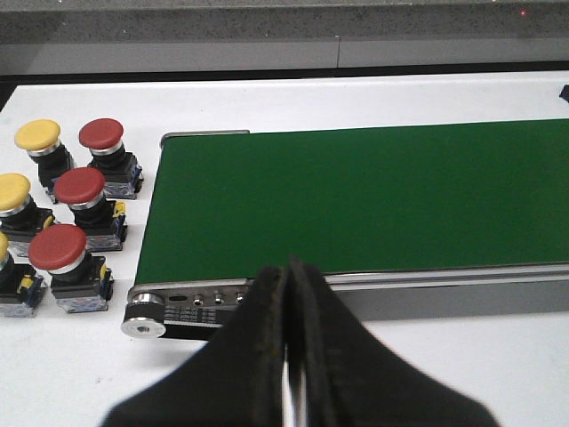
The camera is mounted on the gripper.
Q1. In the real world, how wide is the red button at x=56, y=248?
A1. roughly 37 millimetres

Q2. Which is farther away in this picture, the red button at x=56, y=248 or the yellow button at x=36, y=135?
A2. the yellow button

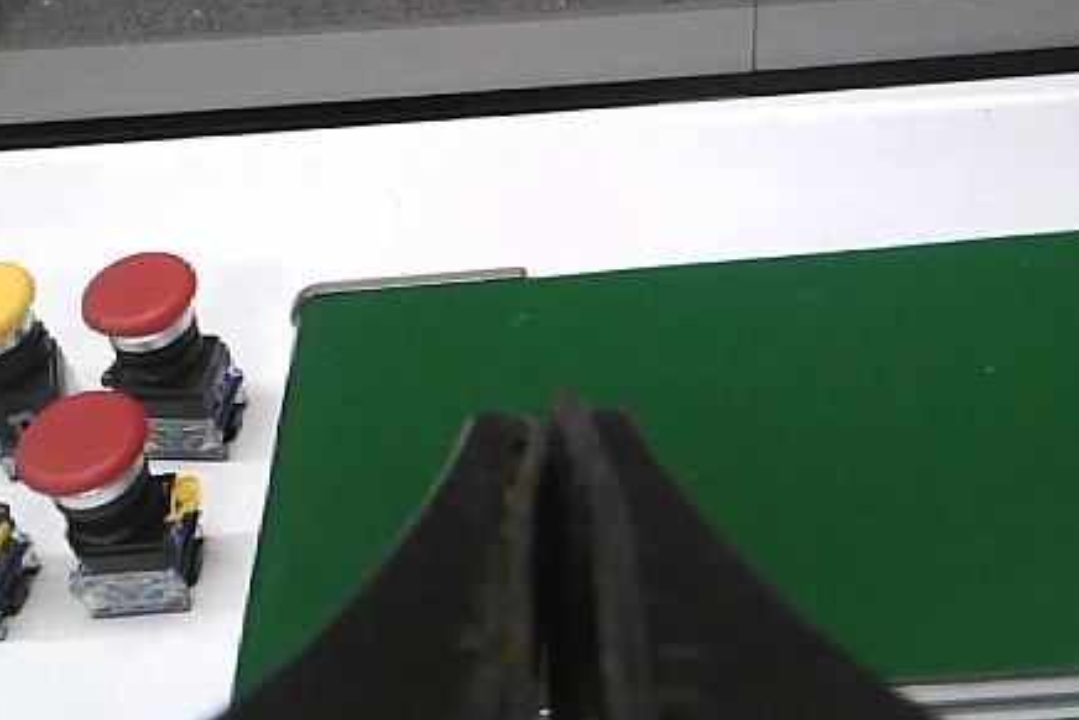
Q3. Which is farther away in this picture, the green conveyor belt or the red button at x=139, y=293?
A3. the red button

